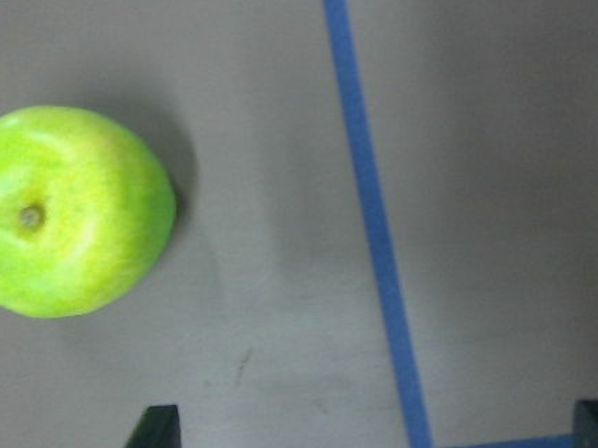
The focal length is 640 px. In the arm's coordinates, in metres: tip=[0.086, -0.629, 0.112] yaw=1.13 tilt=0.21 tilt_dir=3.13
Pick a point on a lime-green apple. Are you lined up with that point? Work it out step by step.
Lime-green apple: pixel (58, 207)
Where the gripper would land: (379, 340)
Offset right in the picture: about -0.113 m
Offset up in the picture: about 0.057 m
Picture right, in the arm's axes = (cos(yaw), sin(yaw)) = (cos(1.13), sin(1.13)) = (0.427, 0.904)
Picture up, in the arm's axes = (-sin(yaw), cos(yaw)) = (-0.904, 0.427)
Move = offset right * picture right + offset up * picture up = -0.113 * (0.427, 0.904) + 0.057 * (-0.904, 0.427) = (-0.100, -0.078) m
Target = tip + move = (0.086, -0.629) + (-0.100, -0.078) = (-0.014, -0.707) m
Distance to move = sqrt((-0.100)^2 + (-0.078)^2) = 0.127 m
Lined up (within 0.02 m)? 0.127 >= 0.02, so no
